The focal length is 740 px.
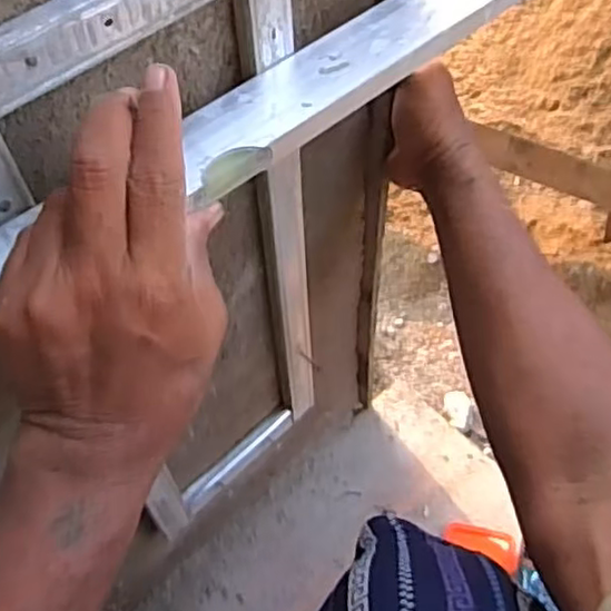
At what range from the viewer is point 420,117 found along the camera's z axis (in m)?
0.520

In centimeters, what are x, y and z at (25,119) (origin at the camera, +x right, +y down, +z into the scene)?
(-13.1, -8.7, 33.8)

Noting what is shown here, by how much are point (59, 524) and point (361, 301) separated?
0.491 metres

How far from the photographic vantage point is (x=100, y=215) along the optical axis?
286mm

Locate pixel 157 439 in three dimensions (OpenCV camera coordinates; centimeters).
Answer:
(-6.5, 5.7, 32.1)

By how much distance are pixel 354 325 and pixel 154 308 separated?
0.511 meters

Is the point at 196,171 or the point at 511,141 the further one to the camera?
the point at 511,141

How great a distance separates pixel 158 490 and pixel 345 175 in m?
0.313

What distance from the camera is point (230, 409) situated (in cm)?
68.3

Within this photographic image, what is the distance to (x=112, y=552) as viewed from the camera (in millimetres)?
320

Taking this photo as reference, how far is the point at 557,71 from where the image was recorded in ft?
3.584

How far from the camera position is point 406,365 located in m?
1.035

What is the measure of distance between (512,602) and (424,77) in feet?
1.116

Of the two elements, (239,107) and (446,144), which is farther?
(446,144)

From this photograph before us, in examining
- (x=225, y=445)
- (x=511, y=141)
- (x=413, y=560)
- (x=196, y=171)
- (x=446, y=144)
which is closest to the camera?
(x=196, y=171)

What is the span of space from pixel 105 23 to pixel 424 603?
1.098 ft

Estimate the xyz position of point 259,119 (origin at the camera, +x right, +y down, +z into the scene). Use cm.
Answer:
(-2.5, -10.0, 39.0)

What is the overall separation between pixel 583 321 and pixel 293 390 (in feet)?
1.104

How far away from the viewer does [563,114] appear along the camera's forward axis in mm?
1081

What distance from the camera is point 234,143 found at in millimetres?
378

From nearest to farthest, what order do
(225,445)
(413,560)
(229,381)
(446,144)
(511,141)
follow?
1. (413,560)
2. (446,144)
3. (229,381)
4. (225,445)
5. (511,141)

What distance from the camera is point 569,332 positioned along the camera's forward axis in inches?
17.94

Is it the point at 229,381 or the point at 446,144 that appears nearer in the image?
the point at 446,144
